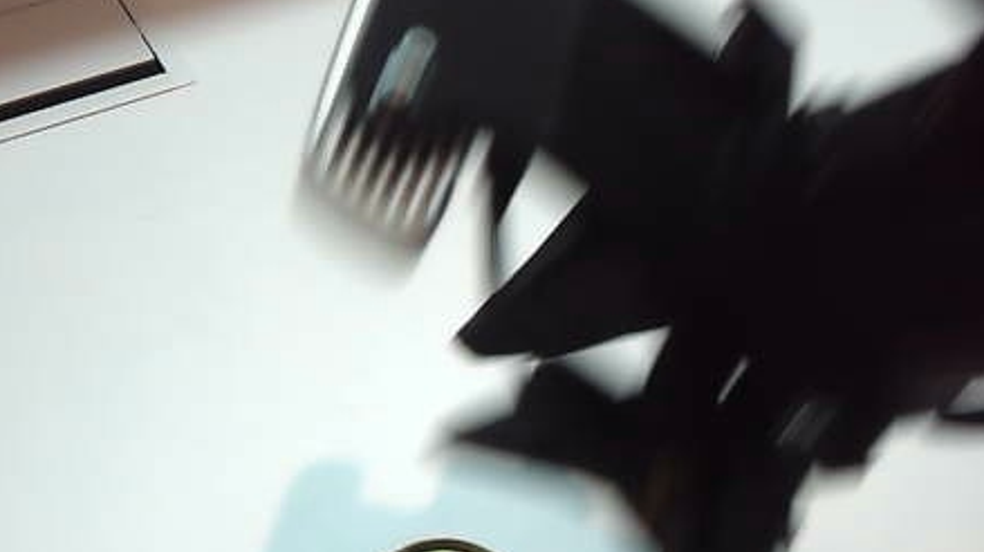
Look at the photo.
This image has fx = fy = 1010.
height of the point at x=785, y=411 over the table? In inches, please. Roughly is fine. 8 in.
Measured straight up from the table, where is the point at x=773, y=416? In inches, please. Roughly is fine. 8 in.
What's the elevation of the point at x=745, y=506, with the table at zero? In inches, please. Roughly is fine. 8 in.
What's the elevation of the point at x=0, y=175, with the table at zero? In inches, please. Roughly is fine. 0 in.
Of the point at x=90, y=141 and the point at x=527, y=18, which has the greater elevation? The point at x=527, y=18.
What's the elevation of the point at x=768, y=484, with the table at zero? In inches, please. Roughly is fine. 8 in.
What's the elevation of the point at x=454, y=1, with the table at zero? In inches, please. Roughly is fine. 10 in.
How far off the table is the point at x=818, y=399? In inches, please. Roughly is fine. 8 in.
